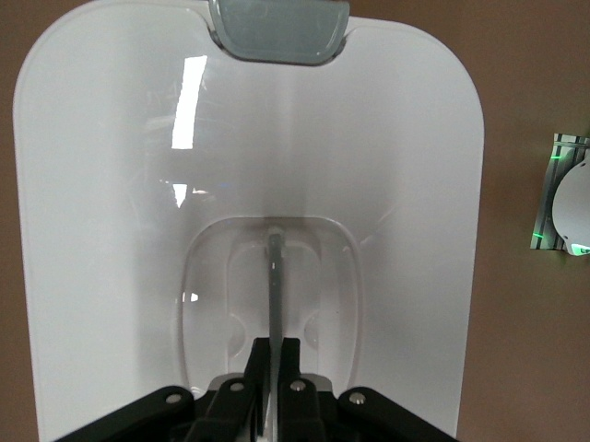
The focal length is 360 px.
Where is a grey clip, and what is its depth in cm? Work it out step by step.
Location: (279, 29)
Endpoints: (210, 33), (344, 33)
Apparent size = 344 - 210 = 134 px
Physical size: about 6.4 cm
Distance from the camera = focal length * physical size / apparent size = 360 * 6.4 / 134 = 17.2 cm
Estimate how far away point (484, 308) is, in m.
0.57
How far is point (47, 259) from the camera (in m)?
0.17
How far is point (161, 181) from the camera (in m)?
0.18
